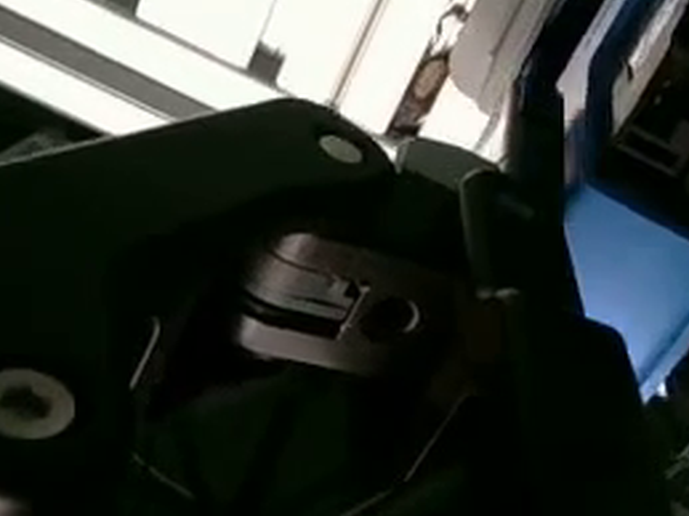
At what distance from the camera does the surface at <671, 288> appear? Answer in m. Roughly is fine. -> Approximately 0.12 m
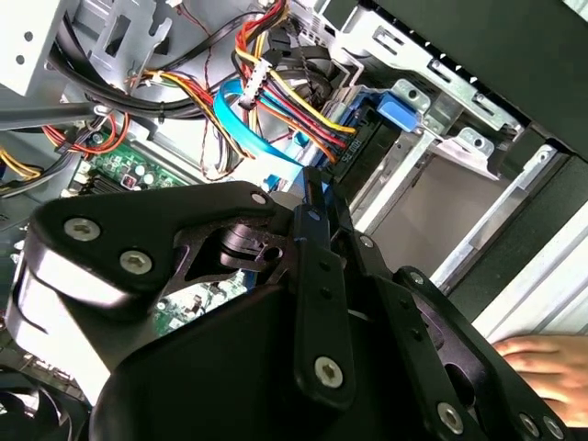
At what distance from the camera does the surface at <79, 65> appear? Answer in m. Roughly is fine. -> Approximately 0.20 m
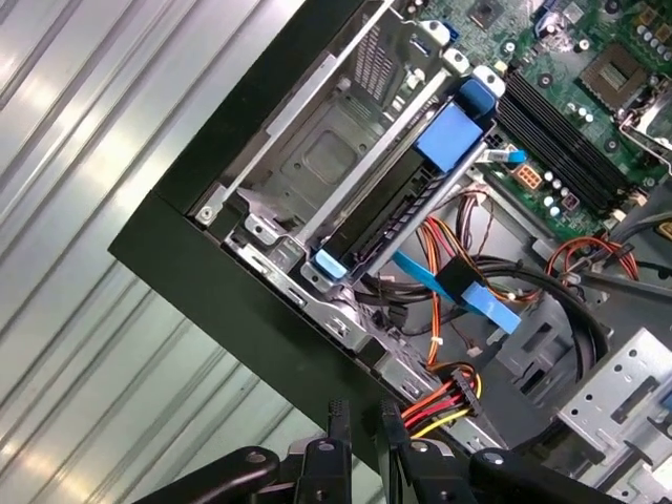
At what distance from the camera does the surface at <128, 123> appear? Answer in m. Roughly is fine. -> Approximately 0.36 m
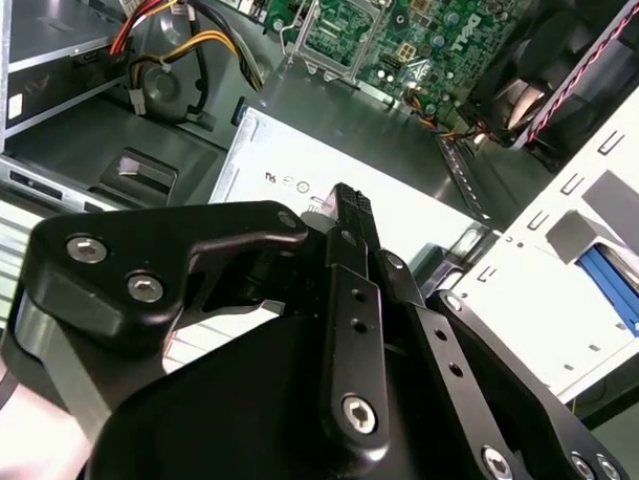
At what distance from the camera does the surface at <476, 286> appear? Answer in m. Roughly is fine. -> Approximately 0.22 m
